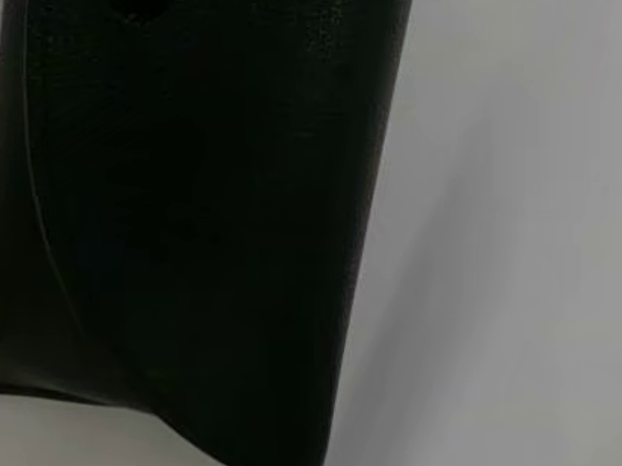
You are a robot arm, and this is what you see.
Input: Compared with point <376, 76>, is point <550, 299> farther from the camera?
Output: Yes.
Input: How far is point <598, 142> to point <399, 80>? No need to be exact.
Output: 0.05 m.
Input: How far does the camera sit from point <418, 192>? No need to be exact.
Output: 0.21 m.
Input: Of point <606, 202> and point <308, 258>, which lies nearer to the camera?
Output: Point <308, 258>.
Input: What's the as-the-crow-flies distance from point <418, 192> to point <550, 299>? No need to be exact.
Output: 0.04 m.
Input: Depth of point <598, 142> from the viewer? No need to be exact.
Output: 0.22 m.
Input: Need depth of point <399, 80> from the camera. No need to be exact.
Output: 0.20 m.
